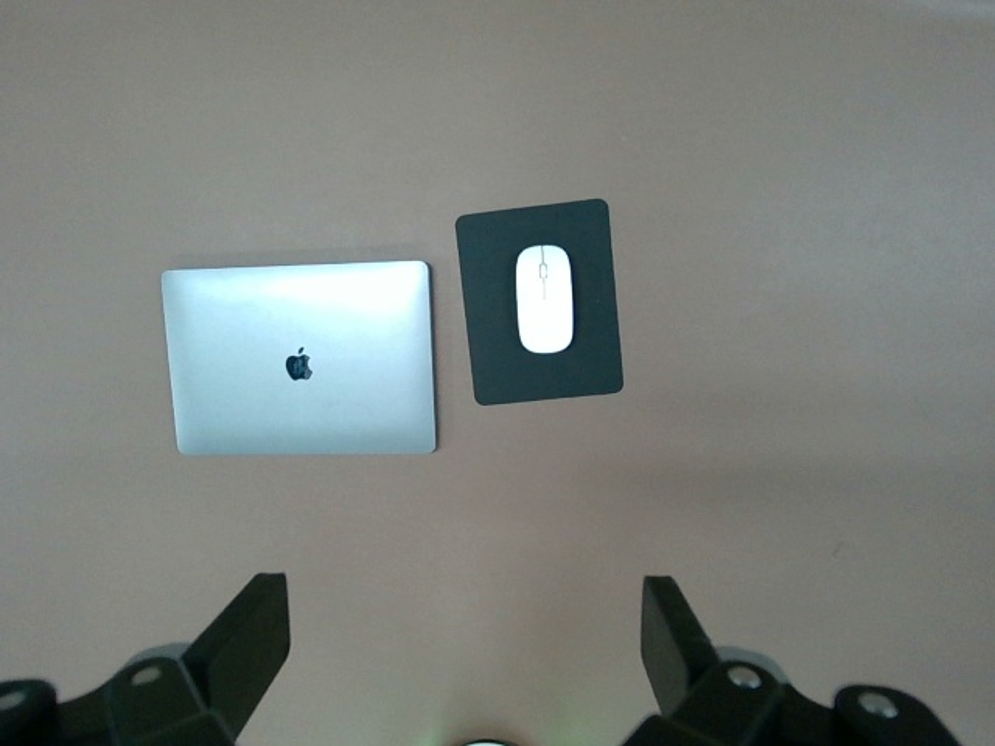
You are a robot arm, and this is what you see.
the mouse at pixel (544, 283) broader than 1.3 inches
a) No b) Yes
b)
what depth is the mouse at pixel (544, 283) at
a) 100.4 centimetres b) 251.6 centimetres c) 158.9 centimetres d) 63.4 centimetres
d)
